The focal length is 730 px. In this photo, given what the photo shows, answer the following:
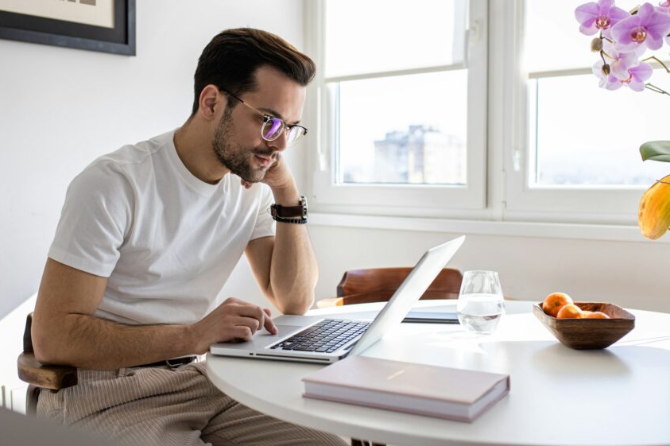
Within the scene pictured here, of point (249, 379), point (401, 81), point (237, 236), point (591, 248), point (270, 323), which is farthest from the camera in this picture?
point (401, 81)

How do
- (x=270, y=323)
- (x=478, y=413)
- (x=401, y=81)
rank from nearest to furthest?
(x=478, y=413), (x=270, y=323), (x=401, y=81)

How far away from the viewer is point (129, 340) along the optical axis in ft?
4.70

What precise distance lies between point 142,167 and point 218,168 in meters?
0.20

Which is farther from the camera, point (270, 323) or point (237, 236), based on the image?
point (237, 236)

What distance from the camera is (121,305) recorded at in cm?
160

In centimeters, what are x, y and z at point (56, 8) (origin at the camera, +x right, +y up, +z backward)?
(-90, 70, -235)

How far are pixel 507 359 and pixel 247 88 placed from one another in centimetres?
88

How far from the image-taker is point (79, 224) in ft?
4.85

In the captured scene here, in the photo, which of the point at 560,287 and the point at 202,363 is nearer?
the point at 202,363

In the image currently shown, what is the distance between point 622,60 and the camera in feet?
4.38

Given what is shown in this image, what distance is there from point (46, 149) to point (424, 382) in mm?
1777

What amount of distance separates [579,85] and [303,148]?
50.9 inches

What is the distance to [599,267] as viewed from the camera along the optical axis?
7.75ft

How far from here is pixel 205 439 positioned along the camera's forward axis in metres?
1.53

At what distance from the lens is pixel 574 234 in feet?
7.89

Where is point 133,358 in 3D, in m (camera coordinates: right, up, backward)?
(-0.40, -0.26, -1.43)

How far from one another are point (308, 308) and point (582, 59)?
1333 millimetres

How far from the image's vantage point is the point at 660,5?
4.28ft

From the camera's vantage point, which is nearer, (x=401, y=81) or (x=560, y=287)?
(x=560, y=287)

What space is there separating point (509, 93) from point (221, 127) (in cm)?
129

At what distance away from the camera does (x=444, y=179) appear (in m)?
2.87

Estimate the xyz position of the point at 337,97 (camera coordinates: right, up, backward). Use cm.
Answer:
(1, 56, -325)
